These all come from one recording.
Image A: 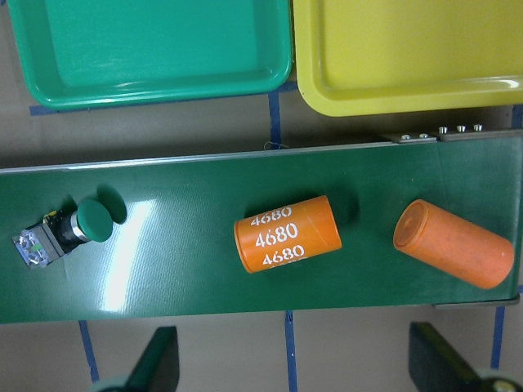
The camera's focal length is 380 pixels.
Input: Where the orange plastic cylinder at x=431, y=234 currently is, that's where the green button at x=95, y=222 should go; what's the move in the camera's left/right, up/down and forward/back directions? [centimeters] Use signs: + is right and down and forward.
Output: 27.6, 0.8, -2.9
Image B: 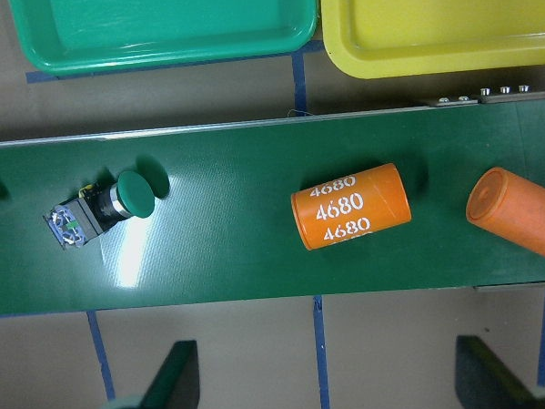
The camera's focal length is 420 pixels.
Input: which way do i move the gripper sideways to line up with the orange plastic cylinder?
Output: right
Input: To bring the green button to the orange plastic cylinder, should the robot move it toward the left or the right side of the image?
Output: right
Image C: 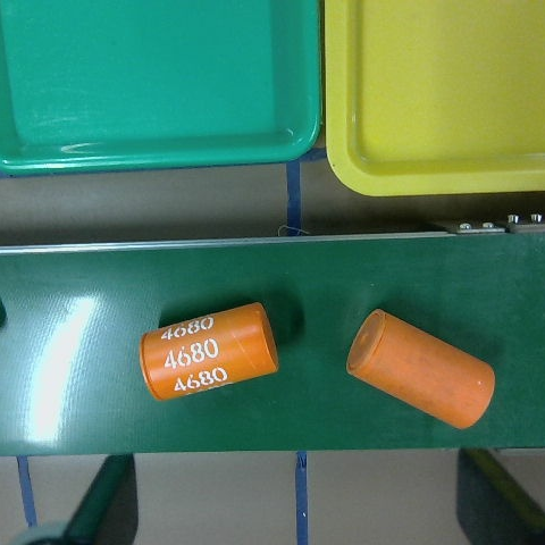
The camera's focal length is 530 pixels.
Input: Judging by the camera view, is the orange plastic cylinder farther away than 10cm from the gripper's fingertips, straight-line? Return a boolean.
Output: True
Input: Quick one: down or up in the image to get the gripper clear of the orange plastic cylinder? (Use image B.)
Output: down
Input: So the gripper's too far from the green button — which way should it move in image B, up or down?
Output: up
